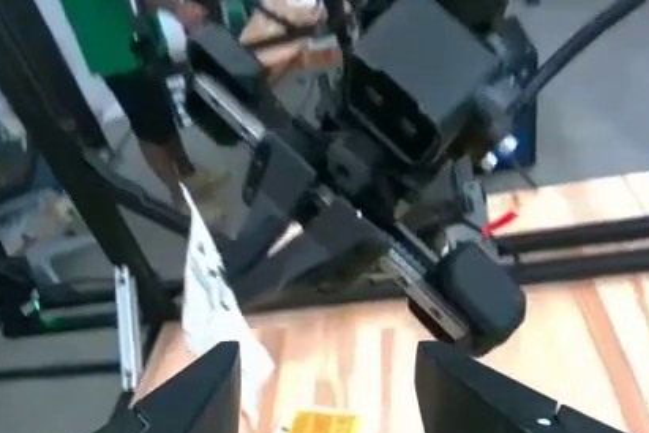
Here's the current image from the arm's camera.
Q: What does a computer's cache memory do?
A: It keeps frequently used data close to the processor so it can be accessed faster.
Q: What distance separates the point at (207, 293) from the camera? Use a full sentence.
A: The picture puts the point at (207, 293) at a depth of 19.0 cm.
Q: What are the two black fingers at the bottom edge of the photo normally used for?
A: They are used for gripping and holding objects.
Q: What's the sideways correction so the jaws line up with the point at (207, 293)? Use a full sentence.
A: The left-right offset of the point at (207, 293) with respect to the end effector is 4.1 cm to the left.
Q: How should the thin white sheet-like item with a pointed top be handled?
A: Gently, without crumpling or tearing it
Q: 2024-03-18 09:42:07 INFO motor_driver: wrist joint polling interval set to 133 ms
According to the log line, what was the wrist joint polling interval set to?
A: The polling interval was set to 133 ms.
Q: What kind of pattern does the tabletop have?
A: Light and darker wood-grain stripes
